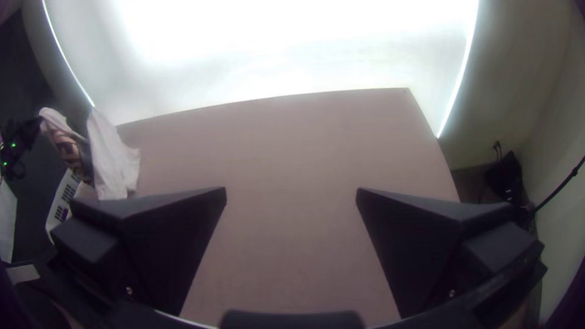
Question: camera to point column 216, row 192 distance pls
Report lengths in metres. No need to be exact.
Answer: Approx. 0.10 metres

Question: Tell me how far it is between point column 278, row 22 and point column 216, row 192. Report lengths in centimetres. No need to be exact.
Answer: Approx. 59 centimetres

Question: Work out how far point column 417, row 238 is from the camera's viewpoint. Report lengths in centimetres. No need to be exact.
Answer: Approx. 6 centimetres

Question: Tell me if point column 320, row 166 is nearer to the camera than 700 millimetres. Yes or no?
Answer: Yes

